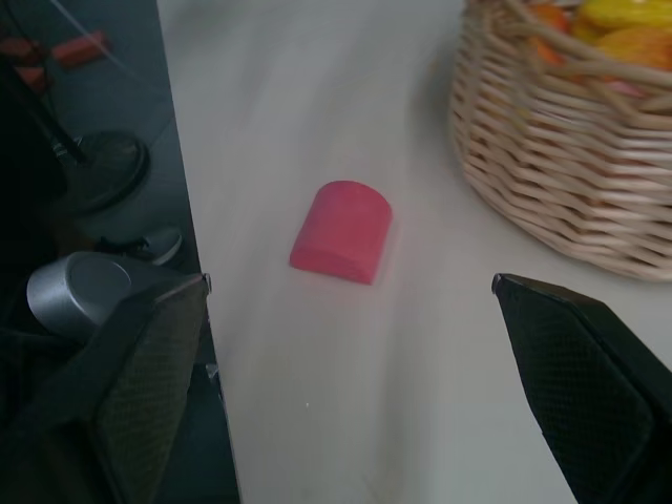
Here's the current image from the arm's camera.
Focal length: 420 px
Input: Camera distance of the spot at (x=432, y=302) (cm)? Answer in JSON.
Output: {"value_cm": 21.2}
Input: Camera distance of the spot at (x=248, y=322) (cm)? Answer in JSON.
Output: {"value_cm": 22.0}
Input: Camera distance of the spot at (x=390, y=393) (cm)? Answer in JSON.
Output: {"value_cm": 19.2}
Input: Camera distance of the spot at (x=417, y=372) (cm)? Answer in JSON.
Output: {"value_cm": 19.5}
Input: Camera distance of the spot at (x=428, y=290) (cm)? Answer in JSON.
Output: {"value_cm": 21.7}
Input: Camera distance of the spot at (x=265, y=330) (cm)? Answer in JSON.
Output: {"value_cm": 21.7}
